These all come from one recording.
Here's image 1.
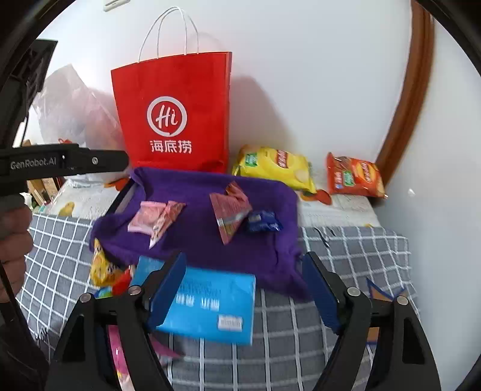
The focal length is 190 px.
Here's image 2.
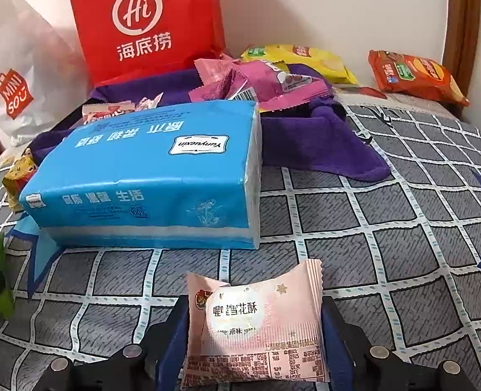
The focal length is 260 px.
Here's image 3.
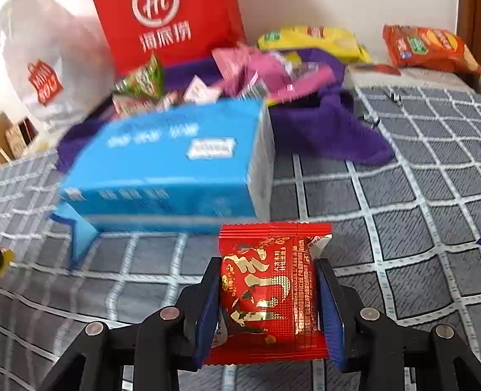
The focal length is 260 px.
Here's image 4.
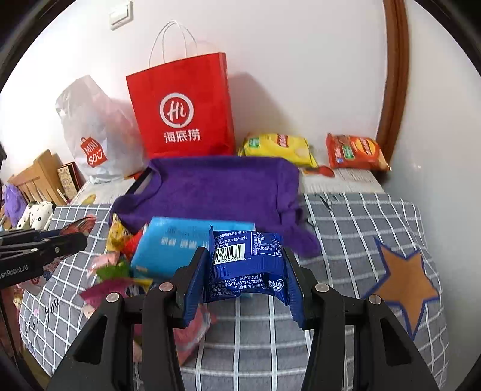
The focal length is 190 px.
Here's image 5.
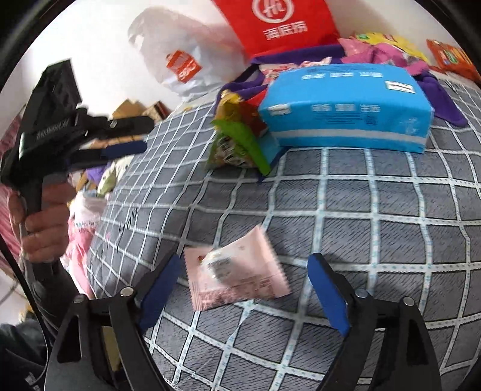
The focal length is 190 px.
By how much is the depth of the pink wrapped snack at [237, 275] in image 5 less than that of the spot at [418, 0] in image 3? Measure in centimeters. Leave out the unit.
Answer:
18.4
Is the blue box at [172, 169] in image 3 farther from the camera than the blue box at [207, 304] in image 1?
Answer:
nope
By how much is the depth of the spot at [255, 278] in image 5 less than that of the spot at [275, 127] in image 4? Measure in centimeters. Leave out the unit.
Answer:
37.3
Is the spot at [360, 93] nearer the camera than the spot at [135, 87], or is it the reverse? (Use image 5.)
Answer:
spot at [360, 93]
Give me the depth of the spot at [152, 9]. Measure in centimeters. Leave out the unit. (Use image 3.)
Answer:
31.2
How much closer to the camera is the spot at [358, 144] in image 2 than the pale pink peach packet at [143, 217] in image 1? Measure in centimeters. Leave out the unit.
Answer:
11.2
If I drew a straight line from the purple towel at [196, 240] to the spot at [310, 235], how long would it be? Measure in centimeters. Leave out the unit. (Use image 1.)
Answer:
20.1
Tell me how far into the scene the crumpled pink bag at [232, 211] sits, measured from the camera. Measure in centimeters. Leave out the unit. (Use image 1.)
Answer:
29.2
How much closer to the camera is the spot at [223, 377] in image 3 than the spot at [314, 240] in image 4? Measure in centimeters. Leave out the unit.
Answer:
15.3
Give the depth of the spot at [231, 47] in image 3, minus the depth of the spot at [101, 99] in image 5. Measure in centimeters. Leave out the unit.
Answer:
-44.2
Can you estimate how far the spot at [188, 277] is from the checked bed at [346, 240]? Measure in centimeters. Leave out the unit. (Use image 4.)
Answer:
26.8
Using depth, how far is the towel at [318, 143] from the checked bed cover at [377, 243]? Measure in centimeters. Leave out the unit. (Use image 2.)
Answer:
8.4
